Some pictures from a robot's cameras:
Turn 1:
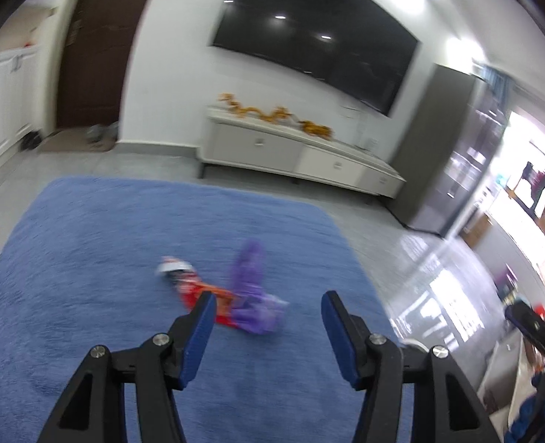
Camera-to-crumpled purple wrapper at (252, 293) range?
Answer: 8.3 inches.
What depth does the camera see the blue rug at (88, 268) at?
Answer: 7.8 inches.
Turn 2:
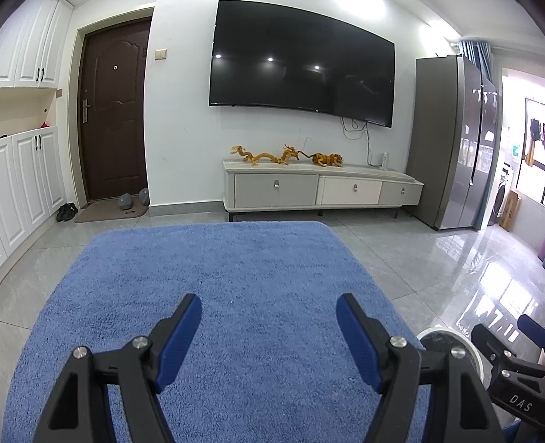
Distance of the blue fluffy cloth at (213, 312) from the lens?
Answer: 11.0 inches.
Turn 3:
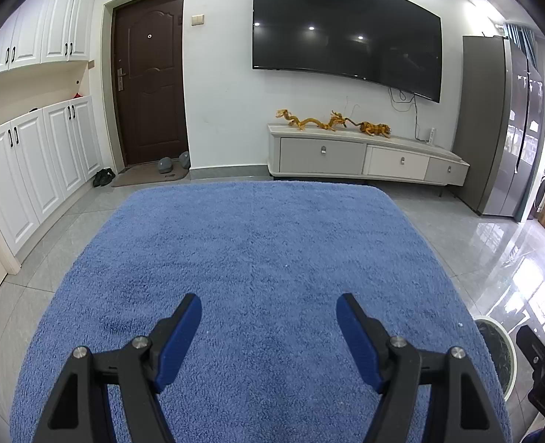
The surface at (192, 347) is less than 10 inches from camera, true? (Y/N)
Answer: Y.
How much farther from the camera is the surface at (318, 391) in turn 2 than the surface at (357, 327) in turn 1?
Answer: 3.9 inches.
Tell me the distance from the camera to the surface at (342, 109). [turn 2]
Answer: 62.0 inches.
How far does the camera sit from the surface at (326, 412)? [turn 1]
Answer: 6.5 inches.
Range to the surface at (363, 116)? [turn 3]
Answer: 58.9 inches.
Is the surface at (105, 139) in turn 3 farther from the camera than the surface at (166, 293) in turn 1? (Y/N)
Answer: Y.
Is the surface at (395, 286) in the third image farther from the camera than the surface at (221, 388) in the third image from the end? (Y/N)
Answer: Y.
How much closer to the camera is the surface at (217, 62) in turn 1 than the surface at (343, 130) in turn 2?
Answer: 22.9 inches.
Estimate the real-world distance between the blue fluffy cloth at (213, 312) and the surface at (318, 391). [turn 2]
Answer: 6.6 inches.
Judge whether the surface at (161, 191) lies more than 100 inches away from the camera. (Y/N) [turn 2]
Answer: N.
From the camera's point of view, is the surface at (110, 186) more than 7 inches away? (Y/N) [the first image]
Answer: Y.
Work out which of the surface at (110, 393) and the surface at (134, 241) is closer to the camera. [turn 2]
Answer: The surface at (110, 393).
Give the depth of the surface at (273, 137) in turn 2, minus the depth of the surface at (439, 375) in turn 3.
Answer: 61.0 inches.
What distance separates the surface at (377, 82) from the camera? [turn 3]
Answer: 51.0 inches.
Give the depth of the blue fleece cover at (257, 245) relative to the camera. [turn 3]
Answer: 12.1 inches.
